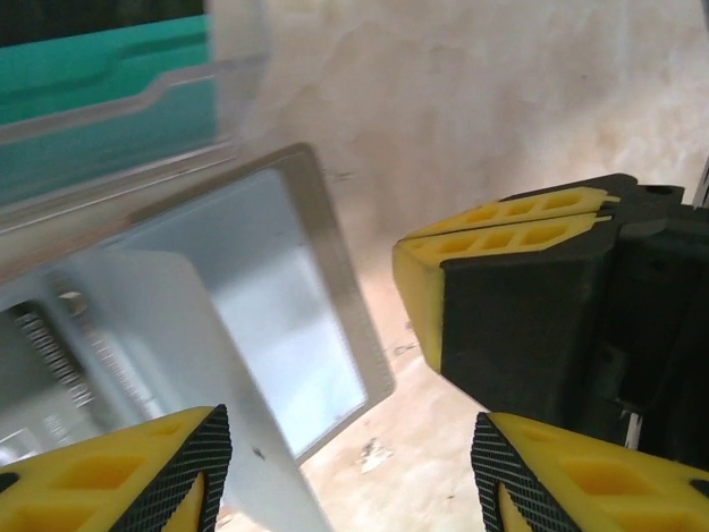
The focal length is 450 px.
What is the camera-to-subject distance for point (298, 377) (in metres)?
0.16

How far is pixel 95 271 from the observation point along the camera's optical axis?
0.370 feet

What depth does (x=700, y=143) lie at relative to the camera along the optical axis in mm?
293

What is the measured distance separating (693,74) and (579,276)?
0.27 metres

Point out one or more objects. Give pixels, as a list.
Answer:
- grey card (162, 334)

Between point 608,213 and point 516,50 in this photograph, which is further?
point 516,50

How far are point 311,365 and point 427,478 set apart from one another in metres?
0.09

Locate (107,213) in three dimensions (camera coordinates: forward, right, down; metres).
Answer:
(0.119, -0.067, -0.014)

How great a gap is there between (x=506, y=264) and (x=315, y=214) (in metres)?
0.07

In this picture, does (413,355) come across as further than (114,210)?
Yes

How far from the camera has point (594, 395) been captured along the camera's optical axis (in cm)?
10.5

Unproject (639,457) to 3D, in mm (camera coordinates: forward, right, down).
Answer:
(71, 46, 31)

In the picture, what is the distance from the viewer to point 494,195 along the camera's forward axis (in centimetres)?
19.8

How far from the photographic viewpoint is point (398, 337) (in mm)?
182

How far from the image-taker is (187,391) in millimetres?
126

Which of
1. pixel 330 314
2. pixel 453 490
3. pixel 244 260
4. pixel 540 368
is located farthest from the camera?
pixel 453 490

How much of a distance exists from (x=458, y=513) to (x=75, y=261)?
0.678 ft

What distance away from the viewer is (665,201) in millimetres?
108
